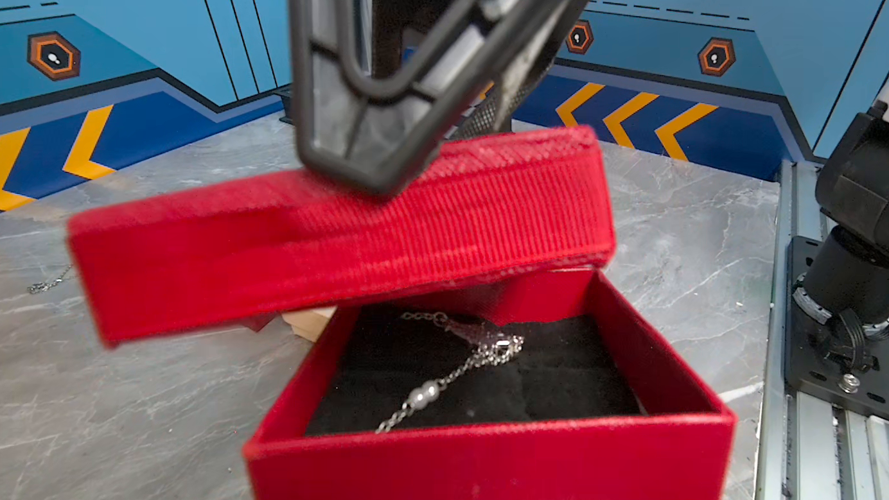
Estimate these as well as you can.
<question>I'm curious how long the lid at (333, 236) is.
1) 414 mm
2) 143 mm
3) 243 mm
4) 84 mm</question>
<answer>4)</answer>
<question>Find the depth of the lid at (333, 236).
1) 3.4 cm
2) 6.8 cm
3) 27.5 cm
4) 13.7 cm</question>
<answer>2)</answer>
